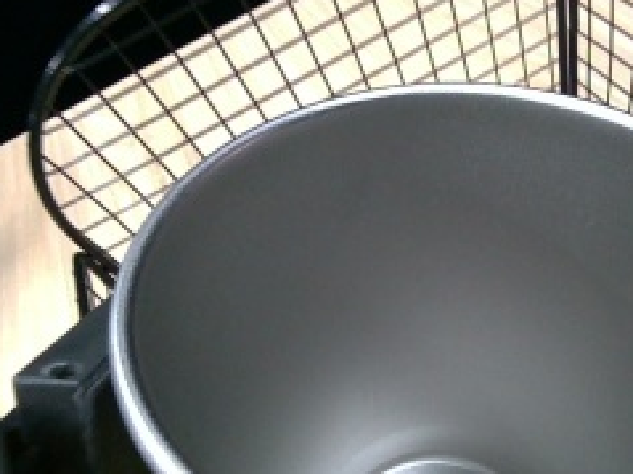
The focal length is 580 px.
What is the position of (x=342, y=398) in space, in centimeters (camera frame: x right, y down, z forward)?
(0.6, 3.4, 12.0)

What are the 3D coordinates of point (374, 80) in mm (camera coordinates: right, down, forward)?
(39, -101, 372)

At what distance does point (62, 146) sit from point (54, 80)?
1.011 feet

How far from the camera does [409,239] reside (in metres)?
0.113

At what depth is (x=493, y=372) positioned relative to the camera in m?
0.126

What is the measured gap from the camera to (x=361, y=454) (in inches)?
5.17

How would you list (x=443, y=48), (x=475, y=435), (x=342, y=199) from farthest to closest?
(x=443, y=48) > (x=475, y=435) > (x=342, y=199)

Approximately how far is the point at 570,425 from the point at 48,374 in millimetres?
97

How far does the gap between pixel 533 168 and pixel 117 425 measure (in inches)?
2.96

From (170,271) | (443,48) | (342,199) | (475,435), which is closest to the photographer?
(170,271)

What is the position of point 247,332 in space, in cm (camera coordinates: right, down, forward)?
(-1.1, 1.6, 9.6)

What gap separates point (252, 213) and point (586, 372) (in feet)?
0.228

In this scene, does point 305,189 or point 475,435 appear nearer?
point 305,189

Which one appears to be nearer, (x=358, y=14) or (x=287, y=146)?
(x=287, y=146)

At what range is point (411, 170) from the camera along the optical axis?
0.342ft

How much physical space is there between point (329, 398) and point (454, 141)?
0.185 ft

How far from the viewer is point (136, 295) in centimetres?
7.3

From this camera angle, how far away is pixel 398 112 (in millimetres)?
99

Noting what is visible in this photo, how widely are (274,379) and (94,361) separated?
0.038 metres

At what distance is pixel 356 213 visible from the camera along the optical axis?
0.107 metres

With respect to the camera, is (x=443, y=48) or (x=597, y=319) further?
(x=443, y=48)

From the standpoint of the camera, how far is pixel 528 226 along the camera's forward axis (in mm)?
104

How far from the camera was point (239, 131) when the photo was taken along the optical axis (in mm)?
390
